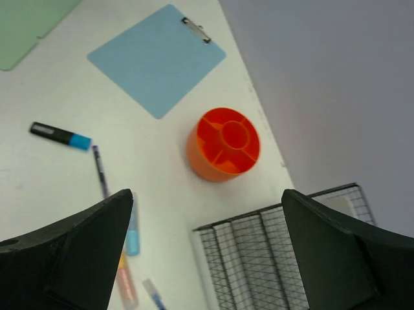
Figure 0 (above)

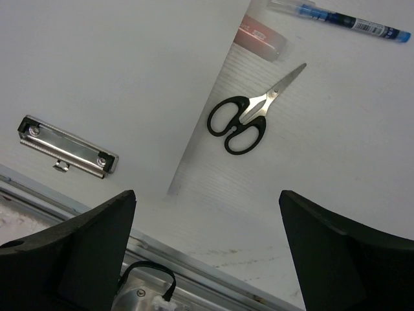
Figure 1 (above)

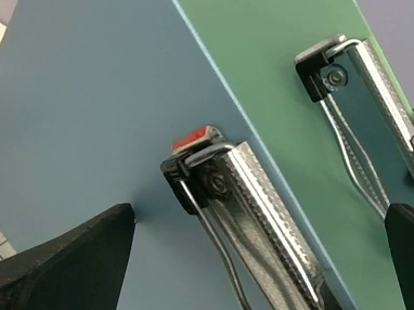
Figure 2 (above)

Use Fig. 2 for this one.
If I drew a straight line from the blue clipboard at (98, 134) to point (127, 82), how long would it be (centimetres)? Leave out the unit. 3.3
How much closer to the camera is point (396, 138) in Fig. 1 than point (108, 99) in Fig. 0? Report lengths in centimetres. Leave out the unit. 28.2
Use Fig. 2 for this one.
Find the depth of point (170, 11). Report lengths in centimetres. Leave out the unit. 10.0
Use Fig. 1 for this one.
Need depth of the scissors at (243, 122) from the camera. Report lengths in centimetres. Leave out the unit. 26.1
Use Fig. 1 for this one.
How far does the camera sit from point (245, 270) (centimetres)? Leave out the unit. 30.7
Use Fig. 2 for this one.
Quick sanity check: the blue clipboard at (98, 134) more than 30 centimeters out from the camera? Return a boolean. false
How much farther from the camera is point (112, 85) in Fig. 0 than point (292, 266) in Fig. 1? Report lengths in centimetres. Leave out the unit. 26.0
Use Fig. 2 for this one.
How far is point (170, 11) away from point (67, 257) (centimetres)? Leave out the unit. 6.3
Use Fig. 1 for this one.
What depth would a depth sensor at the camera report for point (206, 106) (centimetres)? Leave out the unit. 26.1
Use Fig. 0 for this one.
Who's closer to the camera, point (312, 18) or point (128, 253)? point (128, 253)
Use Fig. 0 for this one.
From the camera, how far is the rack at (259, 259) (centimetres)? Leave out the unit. 55.8
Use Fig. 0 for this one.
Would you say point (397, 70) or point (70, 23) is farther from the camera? point (70, 23)
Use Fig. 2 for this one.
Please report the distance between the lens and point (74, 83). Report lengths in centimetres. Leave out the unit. 14.6
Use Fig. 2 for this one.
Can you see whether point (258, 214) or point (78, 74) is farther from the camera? point (78, 74)
